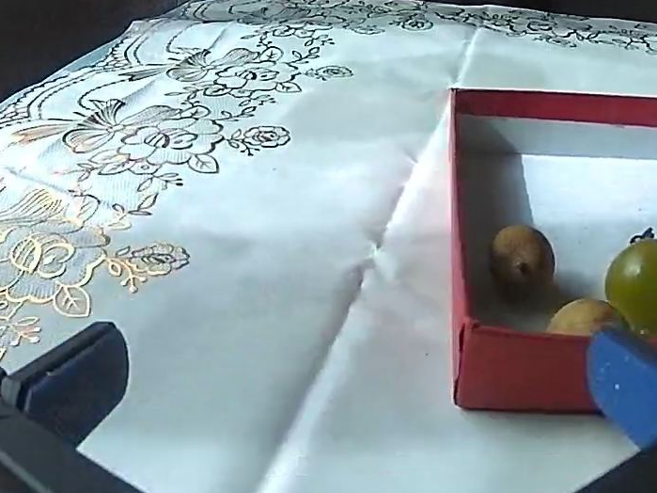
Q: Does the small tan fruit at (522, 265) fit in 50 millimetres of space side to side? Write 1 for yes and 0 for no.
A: 1
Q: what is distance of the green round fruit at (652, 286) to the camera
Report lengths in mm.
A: It's roughly 217 millimetres from the lens.
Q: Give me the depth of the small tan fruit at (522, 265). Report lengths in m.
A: Estimated at 0.241 metres.
